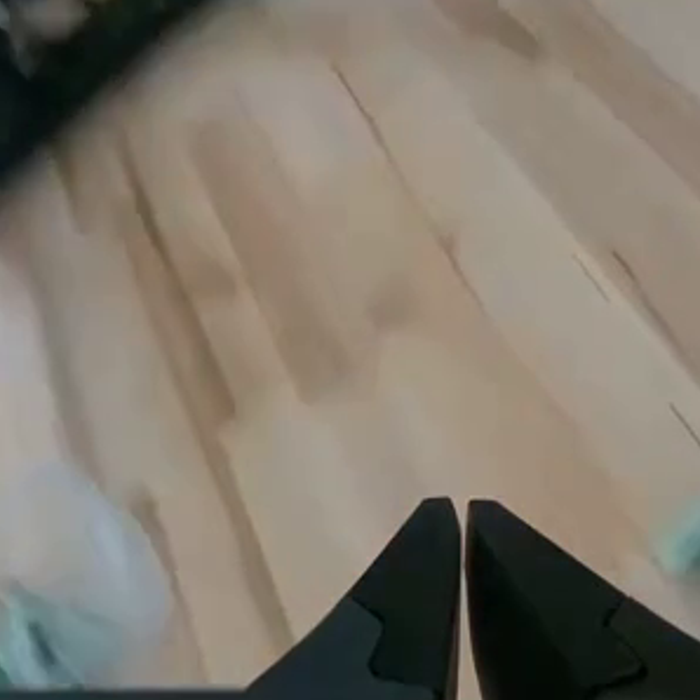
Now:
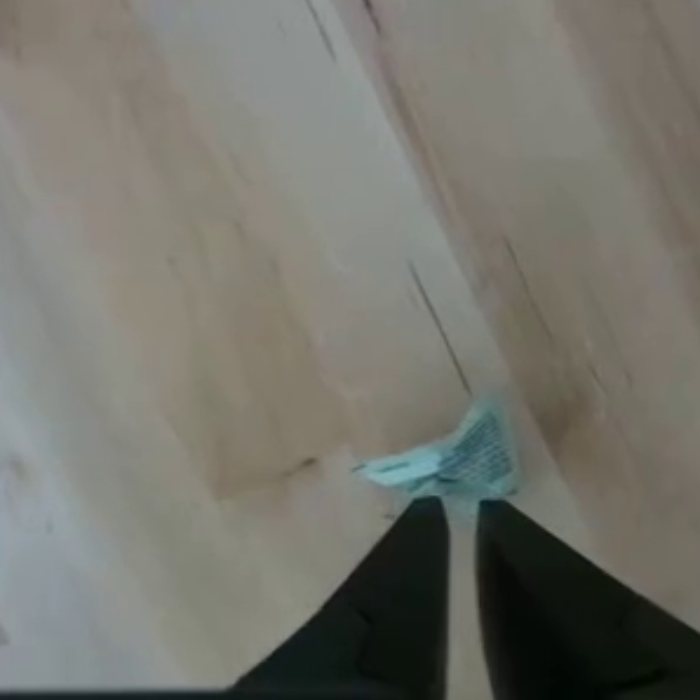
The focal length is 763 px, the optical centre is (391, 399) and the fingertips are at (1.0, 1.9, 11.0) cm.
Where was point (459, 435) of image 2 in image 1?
out of view
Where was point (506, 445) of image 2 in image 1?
out of view
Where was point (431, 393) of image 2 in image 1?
[698, 489]
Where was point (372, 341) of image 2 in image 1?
[647, 459]
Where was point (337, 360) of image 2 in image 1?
[621, 477]
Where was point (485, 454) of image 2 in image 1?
out of view
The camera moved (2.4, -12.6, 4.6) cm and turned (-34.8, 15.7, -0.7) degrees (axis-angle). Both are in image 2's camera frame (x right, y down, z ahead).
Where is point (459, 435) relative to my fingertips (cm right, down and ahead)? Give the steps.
Same point in image 1: out of view, so can't triangulate
Depth ≈ 19.4 cm
Right of the camera = (x - centre x) * depth / focal length = (459 - 391) * 19.4 / 763 = 1.7 cm
Down from the camera = (y - centre y) * depth / focal length = (435 - 399) * 19.4 / 763 = 0.9 cm
Offset = (right, down, depth) - fingertips = (1.7, 0.9, 19.4) - (1.0, 1.9, 11.0) = (0.7, -1.0, 8.4) cm
If I closed now, would that point be between the fingertips? no
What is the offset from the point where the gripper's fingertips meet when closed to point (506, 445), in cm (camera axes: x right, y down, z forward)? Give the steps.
Same point in image 1: out of view, so can't triangulate
Depth ≈ 19.7 cm
Right of the camera = (x - centre x) * depth / focal length = (506 - 391) * 19.7 / 763 = 3.0 cm
Down from the camera = (y - centre y) * depth / focal length = (445 - 399) * 19.7 / 763 = 1.2 cm
Offset = (right, down, depth) - fingertips = (3.0, 1.2, 19.7) - (1.0, 1.9, 11.0) = (2.0, -0.7, 8.7) cm
If I closed now, would that point be between the fingertips? no
